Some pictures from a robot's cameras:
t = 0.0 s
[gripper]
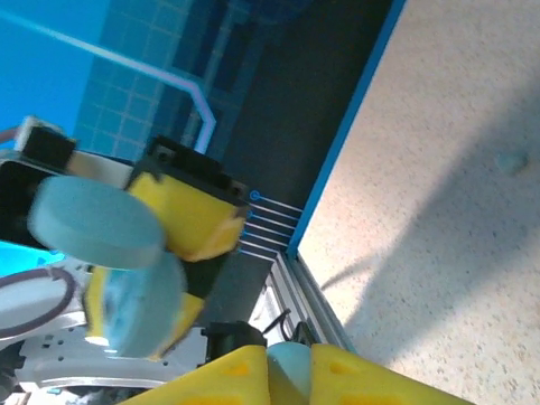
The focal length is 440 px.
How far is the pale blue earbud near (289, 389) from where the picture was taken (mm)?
Roughly 82 millimetres

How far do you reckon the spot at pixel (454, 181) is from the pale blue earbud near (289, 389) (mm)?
Roughly 391 millimetres

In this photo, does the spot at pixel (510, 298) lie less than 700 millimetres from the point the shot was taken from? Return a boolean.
True

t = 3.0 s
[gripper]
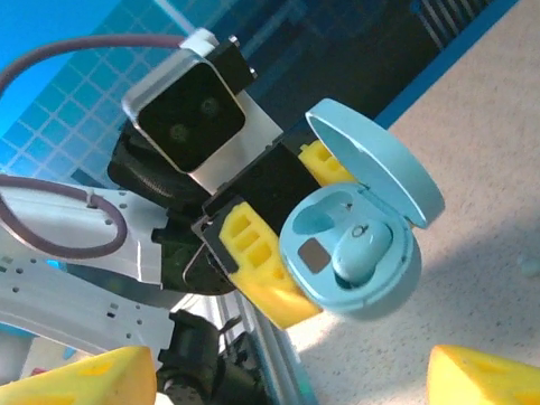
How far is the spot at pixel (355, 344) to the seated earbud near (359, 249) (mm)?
Roughly 381 millimetres

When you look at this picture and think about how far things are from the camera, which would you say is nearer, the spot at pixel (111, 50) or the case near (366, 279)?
The case near (366, 279)

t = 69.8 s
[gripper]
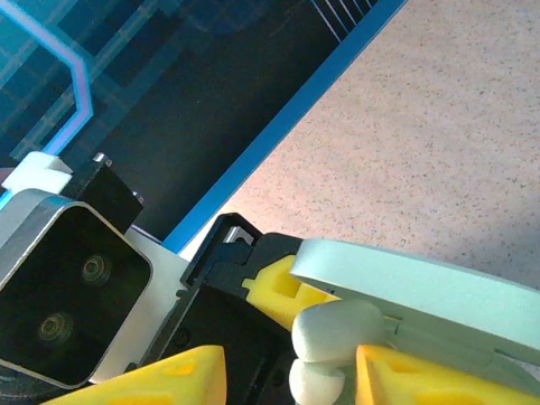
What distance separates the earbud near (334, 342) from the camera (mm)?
Roughly 97 millimetres

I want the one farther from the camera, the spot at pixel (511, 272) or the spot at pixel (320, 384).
The spot at pixel (511, 272)

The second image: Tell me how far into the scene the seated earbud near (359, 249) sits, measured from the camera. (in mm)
Roughly 133 millimetres

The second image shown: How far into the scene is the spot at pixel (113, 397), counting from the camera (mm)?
Roughly 74 millimetres

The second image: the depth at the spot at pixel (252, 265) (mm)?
Roughly 172 millimetres

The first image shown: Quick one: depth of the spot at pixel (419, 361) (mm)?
Roughly 393 millimetres

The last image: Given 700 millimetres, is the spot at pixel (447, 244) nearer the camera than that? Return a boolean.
True

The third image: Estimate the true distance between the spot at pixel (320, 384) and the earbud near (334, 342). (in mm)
Roughly 11 millimetres

